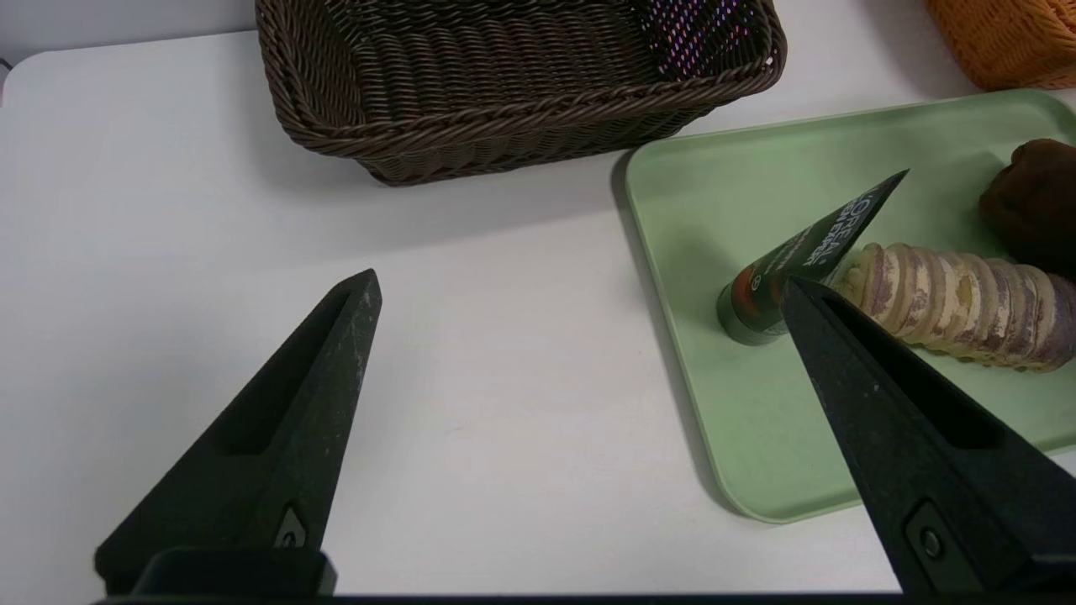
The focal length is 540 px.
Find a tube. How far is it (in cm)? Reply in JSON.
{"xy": [806, 260], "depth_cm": 26.9}
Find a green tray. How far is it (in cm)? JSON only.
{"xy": [757, 455], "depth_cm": 33.1}
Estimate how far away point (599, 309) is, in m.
0.361
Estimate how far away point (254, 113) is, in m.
0.398
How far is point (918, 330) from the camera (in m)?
0.338
